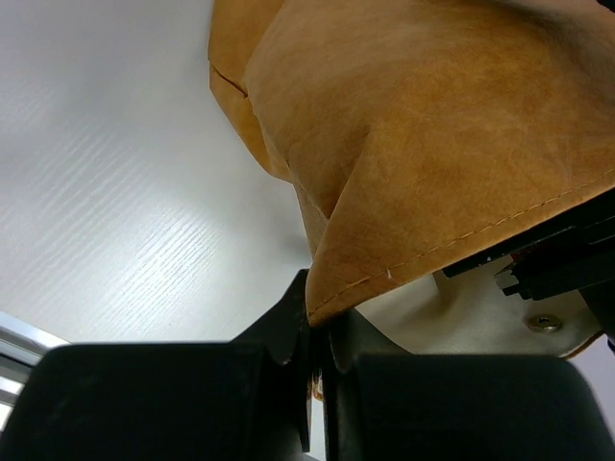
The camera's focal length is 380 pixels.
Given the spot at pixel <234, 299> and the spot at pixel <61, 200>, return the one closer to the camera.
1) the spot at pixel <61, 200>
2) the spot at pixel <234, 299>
1)
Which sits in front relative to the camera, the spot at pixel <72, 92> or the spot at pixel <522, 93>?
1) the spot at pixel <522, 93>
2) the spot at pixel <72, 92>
1)
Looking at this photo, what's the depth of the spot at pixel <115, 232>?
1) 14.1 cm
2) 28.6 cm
2)
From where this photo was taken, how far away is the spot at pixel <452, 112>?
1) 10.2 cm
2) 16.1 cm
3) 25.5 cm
1)
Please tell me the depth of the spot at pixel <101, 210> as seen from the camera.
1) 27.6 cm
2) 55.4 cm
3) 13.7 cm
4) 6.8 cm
1)
